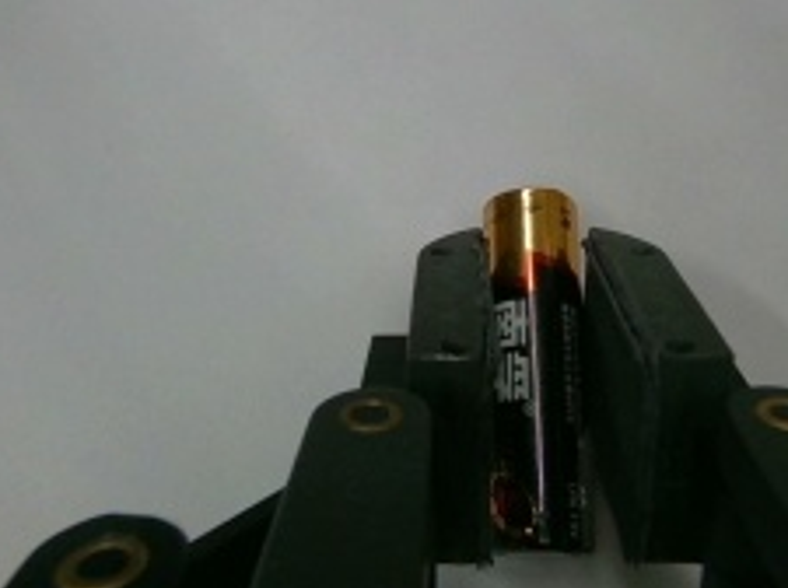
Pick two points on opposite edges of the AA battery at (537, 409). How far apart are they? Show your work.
Physical size ≈ 4.3 cm
Opposite edges: (532, 190), (541, 547)
Size in the image = sqrt((541 - 532)^2 + (547 - 190)^2) = 357 px
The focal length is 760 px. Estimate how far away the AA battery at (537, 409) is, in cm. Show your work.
Distance from the camera = focal length * physical size / size in the image = 760 * 4.3 / 357 = 9.2 cm
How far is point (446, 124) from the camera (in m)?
0.13
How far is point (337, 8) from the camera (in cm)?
14.5
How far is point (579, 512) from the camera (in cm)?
8.3
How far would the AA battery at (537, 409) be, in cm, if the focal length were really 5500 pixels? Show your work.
Distance from the camera = focal length * physical size / size in the image = 5500 * 4.3 / 357 = 66.2 cm
